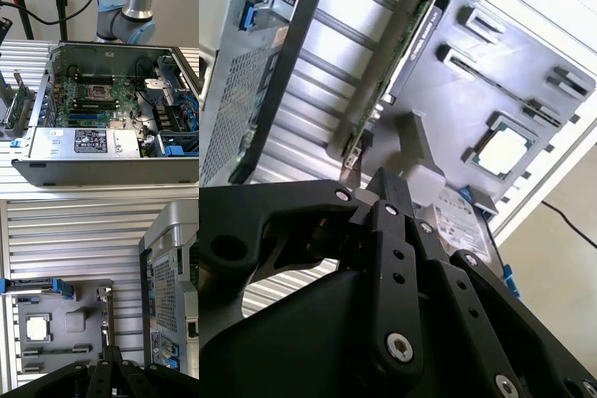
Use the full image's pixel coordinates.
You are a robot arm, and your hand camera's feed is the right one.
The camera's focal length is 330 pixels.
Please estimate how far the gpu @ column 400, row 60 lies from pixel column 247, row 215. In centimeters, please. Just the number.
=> 21.2
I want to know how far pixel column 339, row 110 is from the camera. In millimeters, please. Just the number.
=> 351
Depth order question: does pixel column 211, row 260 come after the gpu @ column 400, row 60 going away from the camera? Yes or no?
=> no
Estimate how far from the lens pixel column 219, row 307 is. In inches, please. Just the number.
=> 2.6
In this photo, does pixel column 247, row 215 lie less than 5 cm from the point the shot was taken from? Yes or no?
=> no
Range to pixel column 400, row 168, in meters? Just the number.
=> 0.369
